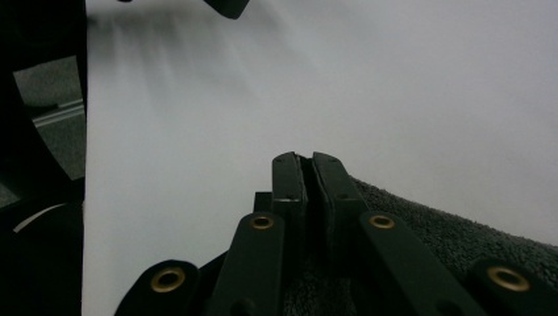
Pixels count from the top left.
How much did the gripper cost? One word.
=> Unknown
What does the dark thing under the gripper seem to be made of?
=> It seems to be made of soft, fuzzy fabric, like terry cloth.
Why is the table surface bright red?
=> The table surface isn't red; it's white or pale grey.
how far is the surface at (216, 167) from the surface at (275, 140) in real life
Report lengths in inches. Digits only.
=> 1.6
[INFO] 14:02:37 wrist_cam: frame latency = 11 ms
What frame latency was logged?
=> The logged frame latency was 11 ms.
